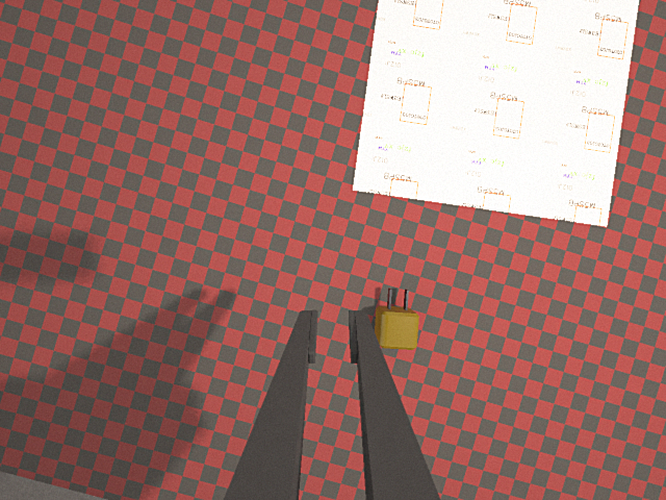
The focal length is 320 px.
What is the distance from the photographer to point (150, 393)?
248 millimetres

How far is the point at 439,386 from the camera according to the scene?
25.6 centimetres

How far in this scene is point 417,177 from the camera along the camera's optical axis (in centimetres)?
25.3

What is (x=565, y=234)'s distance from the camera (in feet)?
0.846

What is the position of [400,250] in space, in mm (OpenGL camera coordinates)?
(54, 0, -254)

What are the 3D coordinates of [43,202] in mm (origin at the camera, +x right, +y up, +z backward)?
(-224, 37, -244)

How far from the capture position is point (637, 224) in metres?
0.260

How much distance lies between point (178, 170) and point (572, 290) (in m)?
0.331

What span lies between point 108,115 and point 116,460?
26.9 centimetres

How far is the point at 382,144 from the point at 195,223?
16.0 cm

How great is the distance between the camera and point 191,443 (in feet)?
0.819

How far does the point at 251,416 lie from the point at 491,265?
0.746 feet

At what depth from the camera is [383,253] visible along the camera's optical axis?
253 millimetres

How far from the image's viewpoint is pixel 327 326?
0.252 metres
